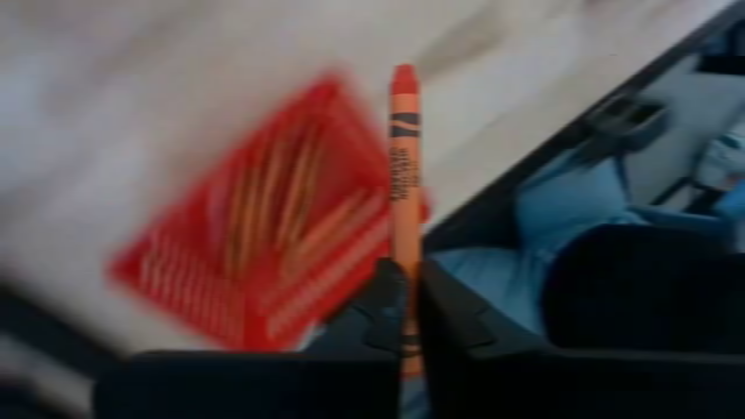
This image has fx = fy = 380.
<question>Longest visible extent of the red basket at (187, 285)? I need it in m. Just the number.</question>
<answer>0.176</answer>
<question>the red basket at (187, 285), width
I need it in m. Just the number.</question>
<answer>0.120</answer>
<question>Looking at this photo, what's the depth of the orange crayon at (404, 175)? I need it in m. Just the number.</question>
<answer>0.099</answer>
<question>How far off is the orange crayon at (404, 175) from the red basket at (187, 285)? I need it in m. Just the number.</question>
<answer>0.198</answer>
